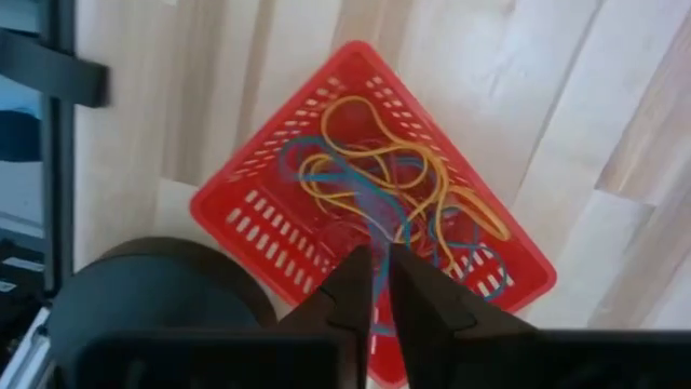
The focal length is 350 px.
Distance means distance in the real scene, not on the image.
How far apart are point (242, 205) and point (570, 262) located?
0.216m

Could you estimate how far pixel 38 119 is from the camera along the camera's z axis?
0.705 ft

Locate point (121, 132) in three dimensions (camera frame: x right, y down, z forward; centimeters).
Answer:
(-14.0, -4.0, 21.6)

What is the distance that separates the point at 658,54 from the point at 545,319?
178 millimetres

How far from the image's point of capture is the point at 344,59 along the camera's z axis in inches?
5.75

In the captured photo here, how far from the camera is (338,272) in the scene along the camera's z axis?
8.3 centimetres

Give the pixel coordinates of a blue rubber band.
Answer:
(377, 283)

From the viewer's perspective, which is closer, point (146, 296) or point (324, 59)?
point (324, 59)

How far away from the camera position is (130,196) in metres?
0.230

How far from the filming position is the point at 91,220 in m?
0.236

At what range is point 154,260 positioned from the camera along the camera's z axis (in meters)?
0.214

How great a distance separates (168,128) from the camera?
21.4 cm

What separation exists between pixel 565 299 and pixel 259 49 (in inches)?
10.22

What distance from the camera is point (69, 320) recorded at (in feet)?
0.750

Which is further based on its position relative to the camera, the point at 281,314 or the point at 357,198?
the point at 281,314

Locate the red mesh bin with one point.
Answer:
(256, 177)

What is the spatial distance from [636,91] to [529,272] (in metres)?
0.124

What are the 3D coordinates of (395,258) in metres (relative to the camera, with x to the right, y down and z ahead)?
(0.013, 0.017, 0.094)

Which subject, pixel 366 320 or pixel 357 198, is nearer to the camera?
pixel 366 320
